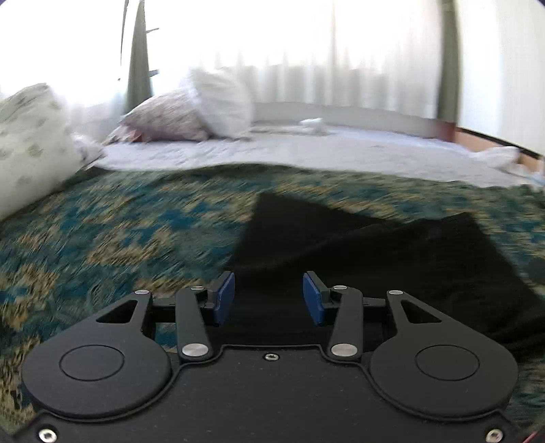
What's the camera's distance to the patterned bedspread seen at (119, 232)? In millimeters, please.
314 millimeters
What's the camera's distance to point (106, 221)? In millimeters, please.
341 millimeters
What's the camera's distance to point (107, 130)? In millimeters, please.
1325 millimeters
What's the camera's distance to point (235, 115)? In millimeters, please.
1008 millimeters
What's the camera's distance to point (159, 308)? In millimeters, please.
89 millimeters
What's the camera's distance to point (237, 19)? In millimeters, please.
1302 millimeters
